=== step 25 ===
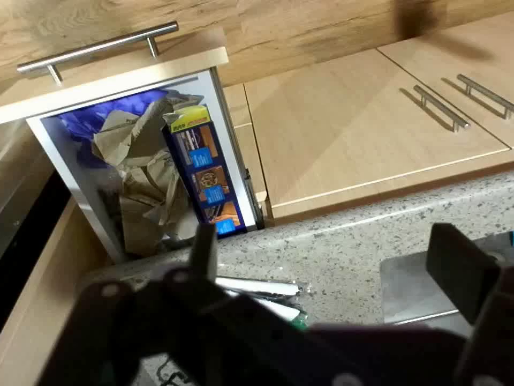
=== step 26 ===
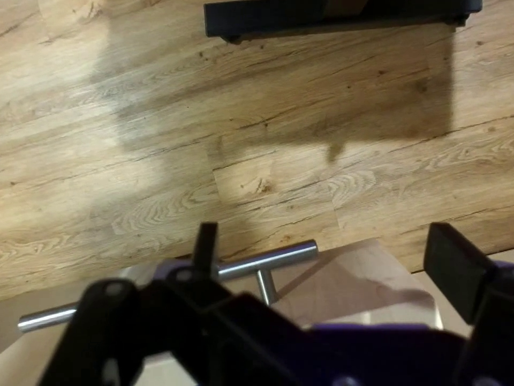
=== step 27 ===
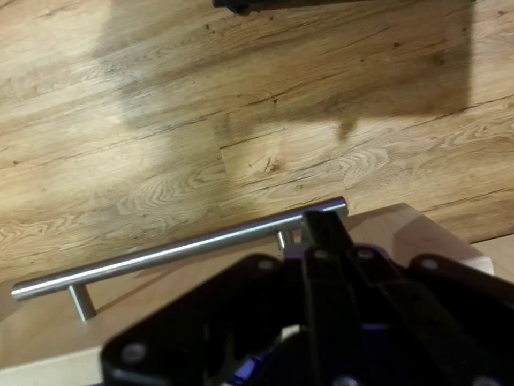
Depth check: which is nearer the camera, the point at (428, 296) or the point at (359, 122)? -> It looks like the point at (428, 296) is nearer.
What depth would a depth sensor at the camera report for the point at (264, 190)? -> Looks like 99.4 cm.
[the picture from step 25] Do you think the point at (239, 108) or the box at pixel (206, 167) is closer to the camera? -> It looks like the box at pixel (206, 167) is nearer.
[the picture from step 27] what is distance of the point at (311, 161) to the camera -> Roughly 97.6 cm from the viewpoint.
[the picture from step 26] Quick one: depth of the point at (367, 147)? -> Approximately 99.0 cm.
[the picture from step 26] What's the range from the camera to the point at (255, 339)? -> The point at (255, 339) sits about 8.3 cm away.
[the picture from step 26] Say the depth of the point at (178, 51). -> Approximately 97.7 cm.
